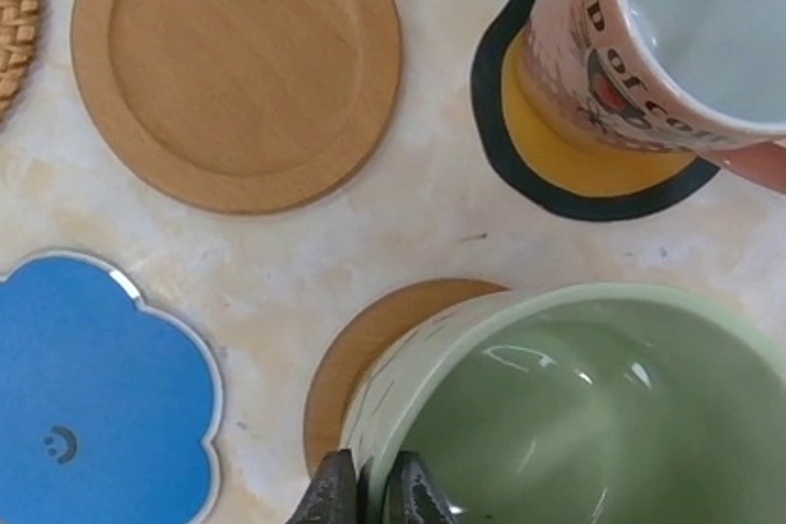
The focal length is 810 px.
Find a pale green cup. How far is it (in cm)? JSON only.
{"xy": [603, 412], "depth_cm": 19.0}
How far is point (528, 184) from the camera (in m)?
0.24
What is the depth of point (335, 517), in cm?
10.9
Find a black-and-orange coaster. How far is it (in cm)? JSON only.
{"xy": [592, 186], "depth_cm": 24.8}
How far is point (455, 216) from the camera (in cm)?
24.3
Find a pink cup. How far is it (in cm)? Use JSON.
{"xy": [719, 19], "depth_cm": 19.2}
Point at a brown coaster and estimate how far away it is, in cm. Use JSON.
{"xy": [234, 14], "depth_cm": 22.1}
